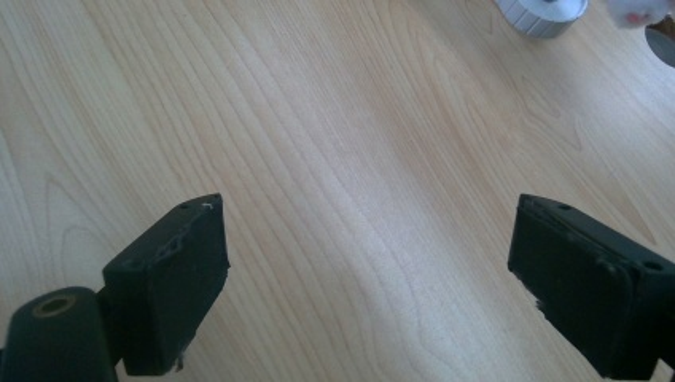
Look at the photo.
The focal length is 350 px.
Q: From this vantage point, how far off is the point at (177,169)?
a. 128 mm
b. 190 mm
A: b. 190 mm
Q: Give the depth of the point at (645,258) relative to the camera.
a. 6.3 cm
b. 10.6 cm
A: a. 6.3 cm
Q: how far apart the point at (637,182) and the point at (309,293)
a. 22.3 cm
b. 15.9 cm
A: a. 22.3 cm
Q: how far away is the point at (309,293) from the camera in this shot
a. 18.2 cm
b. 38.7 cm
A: a. 18.2 cm
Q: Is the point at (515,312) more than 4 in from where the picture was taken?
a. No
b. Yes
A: b. Yes
